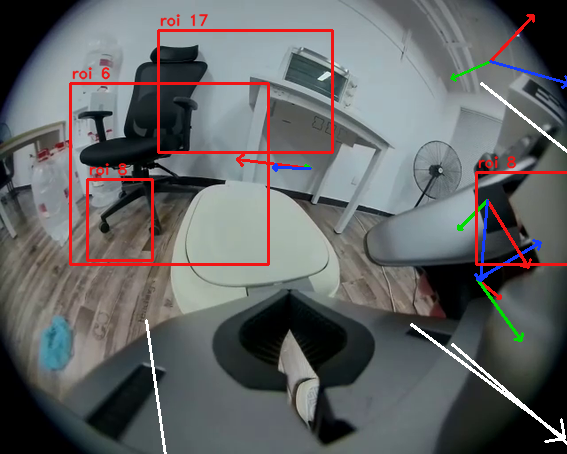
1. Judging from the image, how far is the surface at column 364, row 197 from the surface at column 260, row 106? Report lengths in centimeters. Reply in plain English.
My estimate is 163.3 cm.
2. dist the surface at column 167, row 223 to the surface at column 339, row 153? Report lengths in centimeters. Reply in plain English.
About 150.4 cm.
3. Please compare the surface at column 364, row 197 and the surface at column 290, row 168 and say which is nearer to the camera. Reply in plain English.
It looks like the surface at column 290, row 168 is nearer.
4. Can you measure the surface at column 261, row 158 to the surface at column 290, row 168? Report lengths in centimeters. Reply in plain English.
Somewhere around 27.2 cm.
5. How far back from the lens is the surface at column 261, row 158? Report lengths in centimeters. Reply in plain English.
Its depth is about 105.2 cm.
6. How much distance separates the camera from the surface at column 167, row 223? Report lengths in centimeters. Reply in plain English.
Depth: 61.3 cm.
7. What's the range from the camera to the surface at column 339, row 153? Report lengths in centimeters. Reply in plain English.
The surface at column 339, row 153 sits about 117.7 cm away.
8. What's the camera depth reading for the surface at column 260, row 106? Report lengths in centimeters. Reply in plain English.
Around 42.5 cm.
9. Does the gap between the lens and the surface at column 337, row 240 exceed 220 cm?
no
